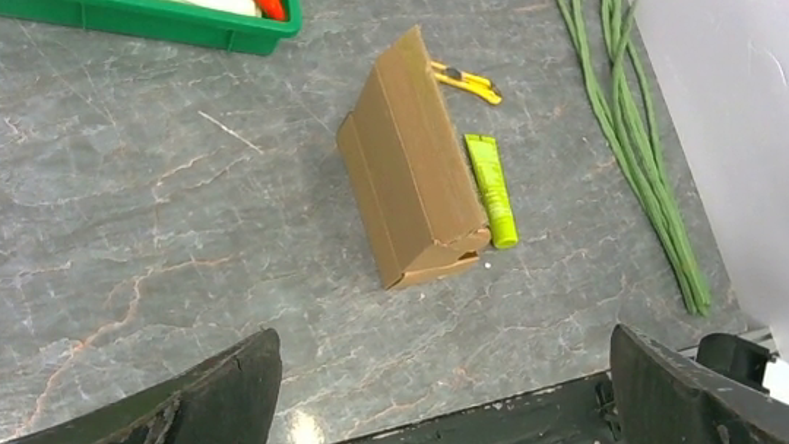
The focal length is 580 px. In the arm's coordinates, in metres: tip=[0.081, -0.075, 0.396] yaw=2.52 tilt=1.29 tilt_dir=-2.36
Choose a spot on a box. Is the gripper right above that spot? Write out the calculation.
Box: at (424, 219)
Spot straight below the gripper: (213, 442)
Gap right in the image ≈ 0.126 m
Gap up in the image ≈ 0.175 m
Image right, in the arm's axes = (cos(yaw), sin(yaw)) = (cos(2.52), sin(2.52)) = (-0.813, 0.582)
Image up, in the arm's axes = (-sin(yaw), cos(yaw)) = (-0.582, -0.813)
Move = gap right × image right + gap up × image up = 0.126 × (-0.813, 0.582) + 0.175 × (-0.582, -0.813) = (-0.204, -0.069) m
Goal = tip + move = (0.081, -0.075) + (-0.204, -0.069) = (-0.123, -0.144) m
Distance to move = √((-0.204)² + (-0.069)²) = 0.215 m
Lined up (within 0.02 m)? 0.215 ≥ 0.02, so no
